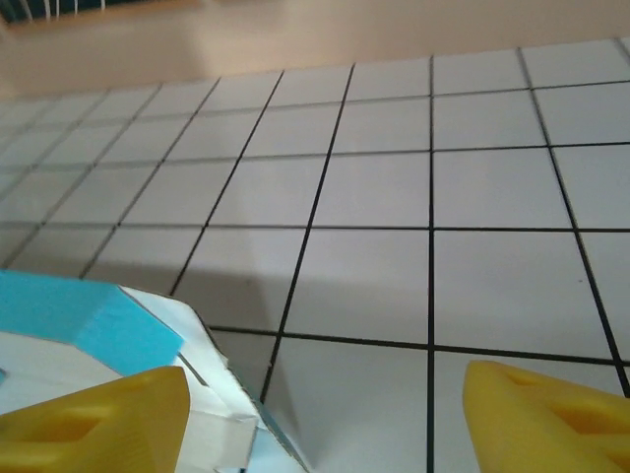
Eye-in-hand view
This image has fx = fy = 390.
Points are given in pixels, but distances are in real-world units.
the spot at x=516, y=35 distance from the spot at x=298, y=23 - 26.3 centimeters
the spot at x=265, y=392 distance from viewpoint - 24.2 centimeters
range to the spot at x=516, y=35 - 45.3 centimeters
closer to viewer the spot at x=578, y=387 vs the spot at x=266, y=101 - the spot at x=578, y=387
closer one (the spot at x=298, y=23, the spot at x=28, y=121) - the spot at x=298, y=23
range to the spot at x=301, y=100 - 47.9 centimeters
point-to-point distance the spot at x=301, y=100–the spot at x=266, y=101 - 4.9 centimeters
